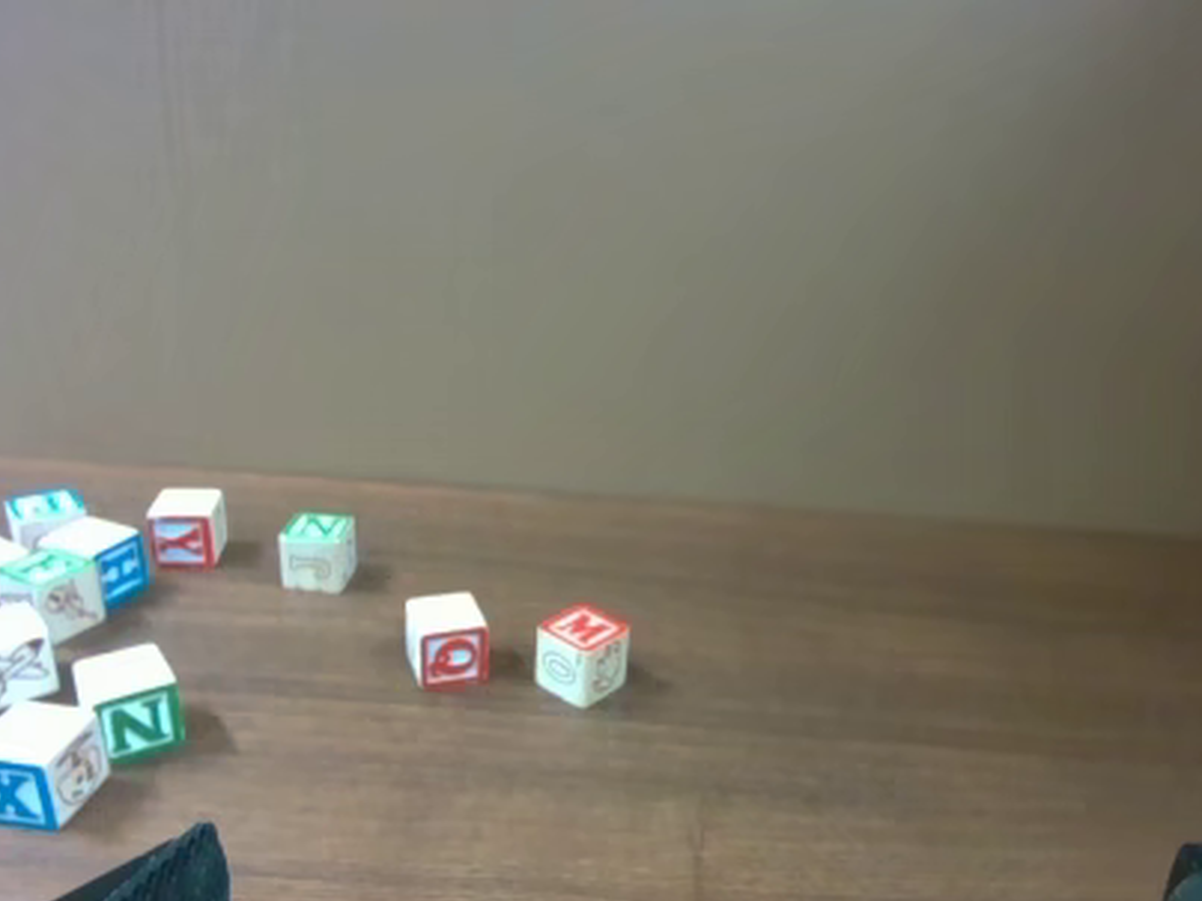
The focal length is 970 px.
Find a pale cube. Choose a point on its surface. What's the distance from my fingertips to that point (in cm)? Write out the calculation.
Where the fingertips would meet: at (693, 889), depth ≈ 9.5 cm
Pale cube: at (31, 759), depth ≈ 31.8 cm
Forward = object depth - fingertip depth = 31.8 - 9.5 = 22.3 cm
Right of the fingertips ≈ -22.0 cm
Down from the fingertips ≈ 4.0 cm
Distance = √(forward² + right² + down²) = √(22.3² + (-22.0)² + 4.0²) = 31.6 cm
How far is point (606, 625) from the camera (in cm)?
43.3
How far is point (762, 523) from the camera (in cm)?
62.3
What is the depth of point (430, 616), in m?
0.427
